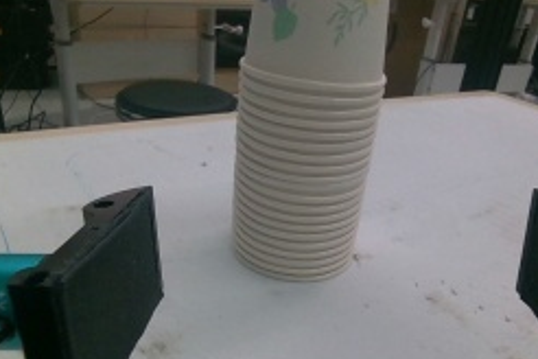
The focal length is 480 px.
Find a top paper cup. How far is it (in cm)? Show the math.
Location: (318, 25)
Edge pixels: (255, 5), (385, 17)
Size in pixels = √((385 − 255)² + (17 − 5)²) = 131 px
Actual size ≈ 5.7 cm
Distance = focal length × actual size ÷ size in pixels = 480 × 5.7 ÷ 131 = 20.9 cm
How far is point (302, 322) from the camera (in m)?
0.228
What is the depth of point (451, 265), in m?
0.288
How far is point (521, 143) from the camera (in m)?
0.514
